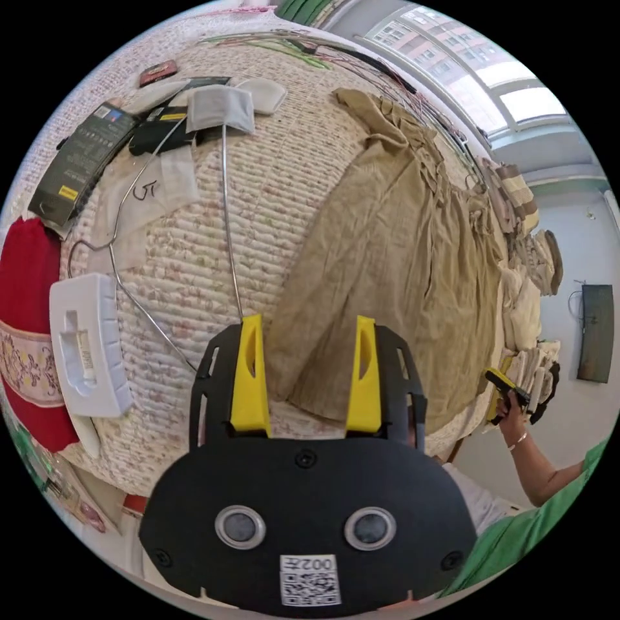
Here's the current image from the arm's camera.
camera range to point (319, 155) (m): 0.178
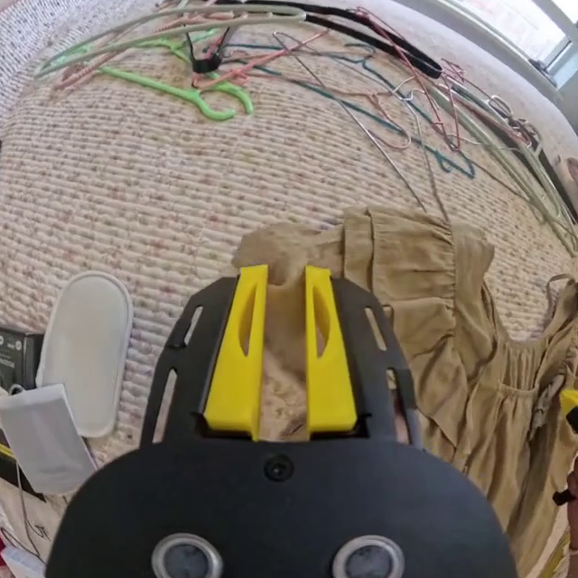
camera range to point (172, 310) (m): 0.201
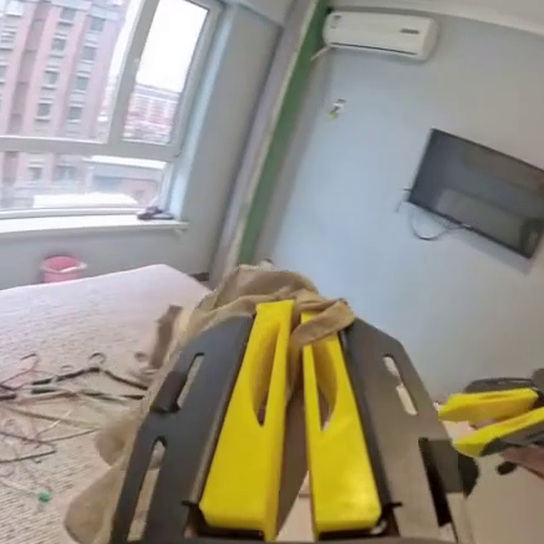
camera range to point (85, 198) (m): 2.402
